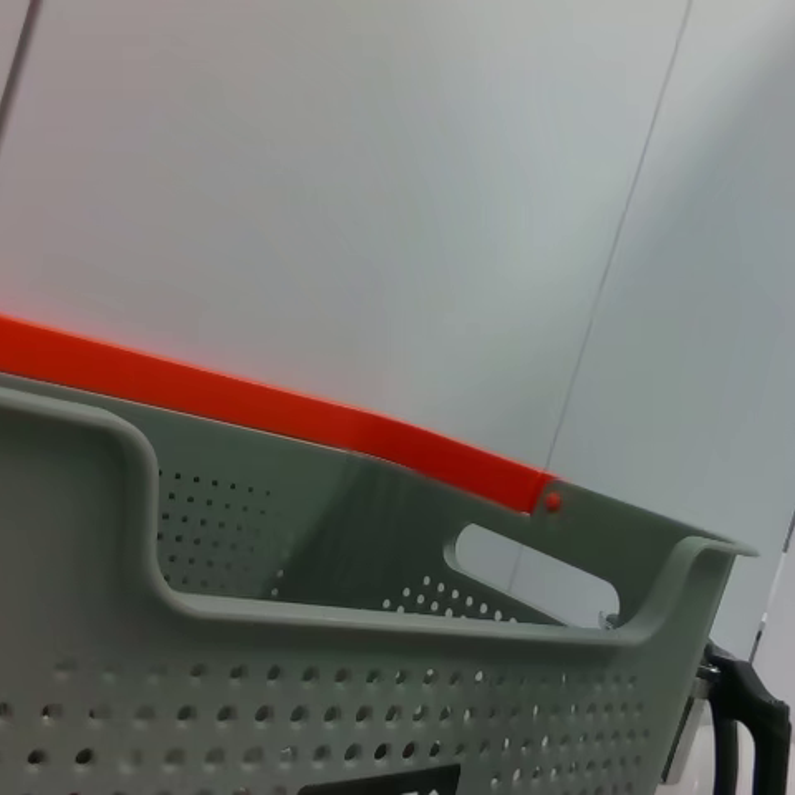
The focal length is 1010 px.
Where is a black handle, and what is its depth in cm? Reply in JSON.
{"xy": [741, 699], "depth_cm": 54.8}
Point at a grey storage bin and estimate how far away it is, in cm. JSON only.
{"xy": [123, 655], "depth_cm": 21.7}
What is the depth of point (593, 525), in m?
0.47
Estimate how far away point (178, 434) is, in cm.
48.7
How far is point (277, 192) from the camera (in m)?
0.50
